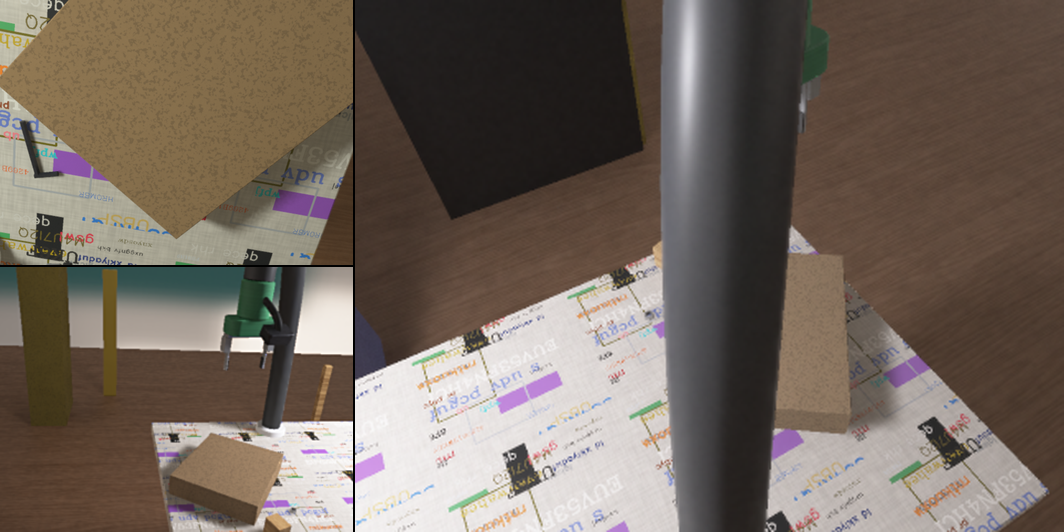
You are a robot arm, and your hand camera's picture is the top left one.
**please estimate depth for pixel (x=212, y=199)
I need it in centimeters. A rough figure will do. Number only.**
38

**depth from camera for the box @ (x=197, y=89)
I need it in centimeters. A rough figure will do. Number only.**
34

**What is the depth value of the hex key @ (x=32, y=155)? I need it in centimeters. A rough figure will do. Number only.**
43

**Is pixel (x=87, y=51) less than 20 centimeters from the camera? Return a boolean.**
False

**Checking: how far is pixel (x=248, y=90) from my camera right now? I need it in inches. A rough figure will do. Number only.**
13

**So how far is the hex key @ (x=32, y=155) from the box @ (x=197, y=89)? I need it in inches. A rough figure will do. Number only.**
7

